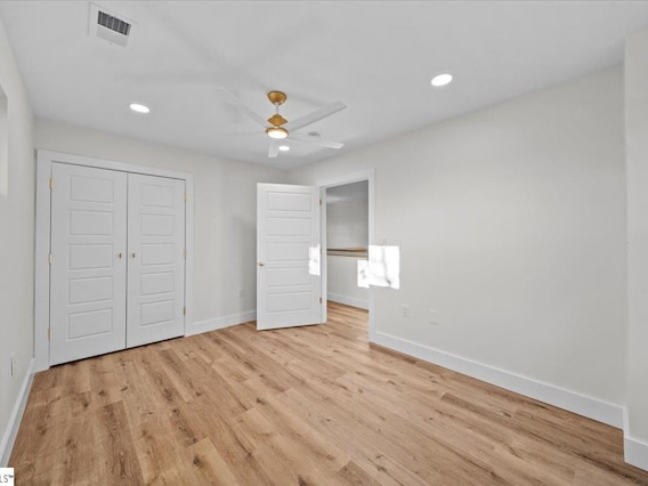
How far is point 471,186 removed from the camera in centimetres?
262

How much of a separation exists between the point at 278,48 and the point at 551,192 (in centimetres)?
231

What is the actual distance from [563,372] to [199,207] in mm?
4278

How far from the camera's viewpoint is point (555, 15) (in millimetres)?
1507

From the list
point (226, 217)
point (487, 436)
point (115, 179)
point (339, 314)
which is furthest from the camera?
point (339, 314)

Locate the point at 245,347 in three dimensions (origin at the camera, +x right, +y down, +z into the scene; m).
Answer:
(-0.95, 1.26, 3.28)

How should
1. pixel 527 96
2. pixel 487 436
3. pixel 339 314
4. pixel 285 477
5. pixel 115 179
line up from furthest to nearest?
1. pixel 339 314
2. pixel 115 179
3. pixel 527 96
4. pixel 487 436
5. pixel 285 477

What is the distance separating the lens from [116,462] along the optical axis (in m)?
1.56

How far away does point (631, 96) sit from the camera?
163 centimetres

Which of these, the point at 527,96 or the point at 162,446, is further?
the point at 527,96

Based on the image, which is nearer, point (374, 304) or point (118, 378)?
point (118, 378)

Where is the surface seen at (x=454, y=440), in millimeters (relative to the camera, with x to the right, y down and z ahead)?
(838, 1273, 1753)

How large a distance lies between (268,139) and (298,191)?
3.20ft

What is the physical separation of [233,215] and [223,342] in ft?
6.14

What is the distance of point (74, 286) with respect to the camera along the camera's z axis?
290 cm

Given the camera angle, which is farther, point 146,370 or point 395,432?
point 146,370

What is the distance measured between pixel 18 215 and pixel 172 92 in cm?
151

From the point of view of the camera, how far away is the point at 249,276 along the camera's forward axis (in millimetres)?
4408

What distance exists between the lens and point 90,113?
2640mm

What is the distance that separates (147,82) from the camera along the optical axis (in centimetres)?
212

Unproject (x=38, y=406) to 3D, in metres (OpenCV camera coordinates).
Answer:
(-2.19, 1.26, 2.07)

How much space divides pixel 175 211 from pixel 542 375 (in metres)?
4.26

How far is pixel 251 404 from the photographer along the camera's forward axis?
6.97ft
